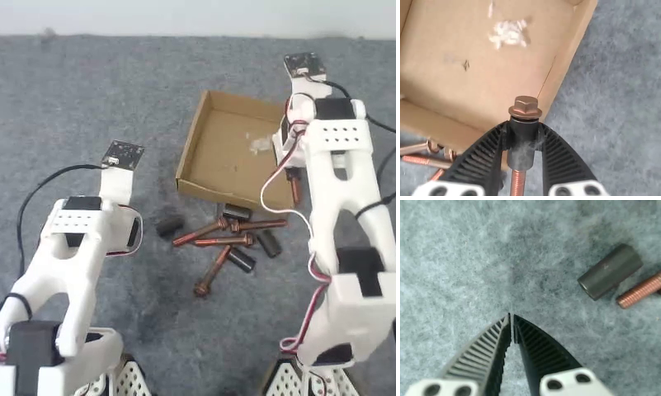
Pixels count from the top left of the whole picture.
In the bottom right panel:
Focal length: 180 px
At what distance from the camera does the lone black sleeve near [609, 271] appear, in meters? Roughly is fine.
It's 0.11 meters away.

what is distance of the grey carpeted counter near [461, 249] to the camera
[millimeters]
Somewhere near 120 millimeters.

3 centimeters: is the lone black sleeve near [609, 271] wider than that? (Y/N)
N

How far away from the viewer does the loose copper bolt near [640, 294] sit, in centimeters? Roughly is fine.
11 centimeters.

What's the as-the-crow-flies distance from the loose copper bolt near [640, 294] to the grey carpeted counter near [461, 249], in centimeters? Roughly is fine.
Roughly 12 centimeters in a straight line.

